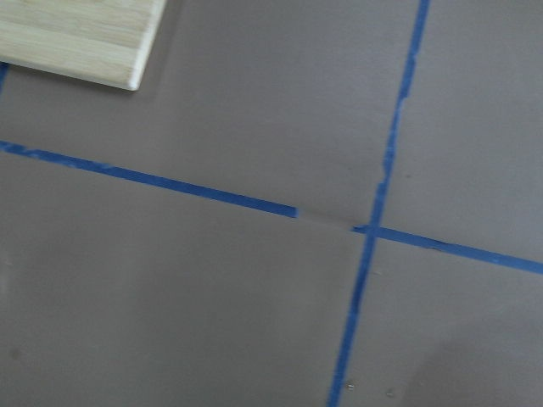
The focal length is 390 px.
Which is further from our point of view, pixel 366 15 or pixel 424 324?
pixel 366 15

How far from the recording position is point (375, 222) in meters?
0.367

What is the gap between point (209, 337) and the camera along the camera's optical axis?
359mm

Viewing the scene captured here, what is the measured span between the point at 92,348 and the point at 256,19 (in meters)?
0.353

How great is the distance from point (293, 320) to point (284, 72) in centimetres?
23.8

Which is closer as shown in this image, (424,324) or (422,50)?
(424,324)

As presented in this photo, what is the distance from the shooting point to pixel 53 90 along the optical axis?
0.393 meters

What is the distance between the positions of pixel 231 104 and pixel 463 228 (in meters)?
0.250

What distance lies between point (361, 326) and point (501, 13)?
0.335 m

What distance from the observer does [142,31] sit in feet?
1.244

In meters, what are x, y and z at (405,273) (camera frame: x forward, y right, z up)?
(0.361, 0.123, -0.066)

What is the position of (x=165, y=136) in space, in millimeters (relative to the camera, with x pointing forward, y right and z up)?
(383, -105, 64)

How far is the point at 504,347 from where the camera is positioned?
35.0cm

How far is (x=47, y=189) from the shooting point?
380 mm

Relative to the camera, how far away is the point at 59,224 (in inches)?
14.80

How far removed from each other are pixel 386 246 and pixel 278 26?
0.241 m

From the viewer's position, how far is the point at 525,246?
14.16 inches

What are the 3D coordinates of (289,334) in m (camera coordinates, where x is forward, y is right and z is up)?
(0.358, 0.016, -0.121)

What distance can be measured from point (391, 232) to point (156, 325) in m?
0.234

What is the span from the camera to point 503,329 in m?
0.352

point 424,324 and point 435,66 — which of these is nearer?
point 424,324
